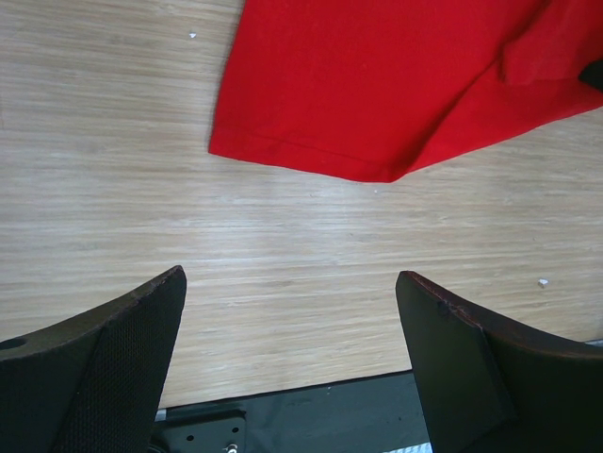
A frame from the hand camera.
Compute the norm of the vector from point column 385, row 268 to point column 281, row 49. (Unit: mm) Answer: 208 mm
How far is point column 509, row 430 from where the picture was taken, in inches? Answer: 2.9 in
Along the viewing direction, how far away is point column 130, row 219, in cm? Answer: 26.5 cm
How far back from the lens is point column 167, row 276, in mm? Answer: 126 mm
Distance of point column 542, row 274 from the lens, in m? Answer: 0.419 m
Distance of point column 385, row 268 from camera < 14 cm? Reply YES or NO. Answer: NO
